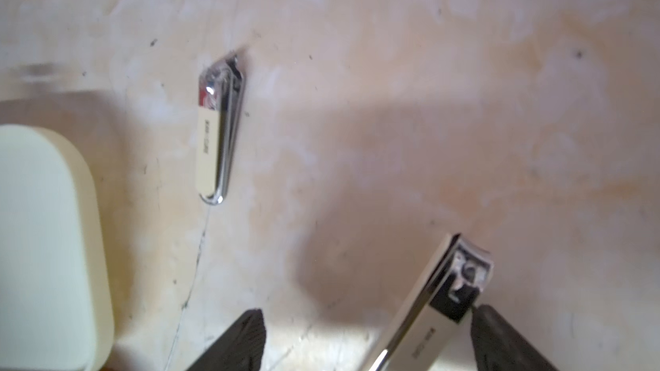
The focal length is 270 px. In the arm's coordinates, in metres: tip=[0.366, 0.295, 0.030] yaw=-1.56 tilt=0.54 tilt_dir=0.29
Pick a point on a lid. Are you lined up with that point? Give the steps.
Lid: at (46, 303)
Going straight down, the gripper lands at: (371, 310)
Offset right in the image ≈ -0.163 m
Offset up in the image ≈ -0.006 m, ignoring height (the point only appears above the landing spot because of the viewpoint)
Image right, in the arm's axes = (cos(yaw), sin(yaw)) = (cos(-1.56), sin(-1.56)) = (0.011, -1.000)
Image up, in the arm's axes = (-sin(yaw), cos(yaw)) = (1.000, 0.011)
Move = offset right * image right + offset up * image up = -0.163 * (0.011, -1.000) + (-0.006) * (1.000, 0.011) = (-0.008, 0.163) m
Goal = tip + move = (0.366, 0.295) + (-0.008, 0.163) = (0.358, 0.458) m
Length of the move = sqrt((-0.008)^2 + 0.163^2) = 0.163 m
Lined up (within 0.02 m)? 0.163 >= 0.02, so no
